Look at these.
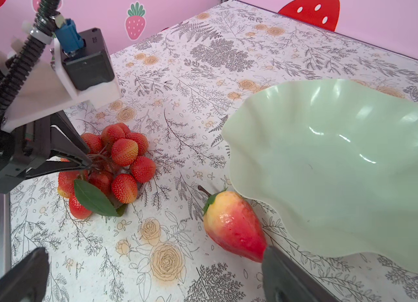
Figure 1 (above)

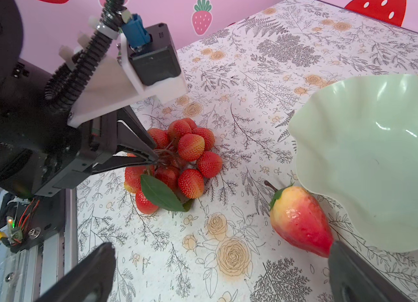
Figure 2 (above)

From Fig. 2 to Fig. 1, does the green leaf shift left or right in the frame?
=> Left
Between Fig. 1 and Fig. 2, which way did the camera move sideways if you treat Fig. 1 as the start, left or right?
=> Left
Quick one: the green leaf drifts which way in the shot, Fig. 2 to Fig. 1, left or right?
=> Left
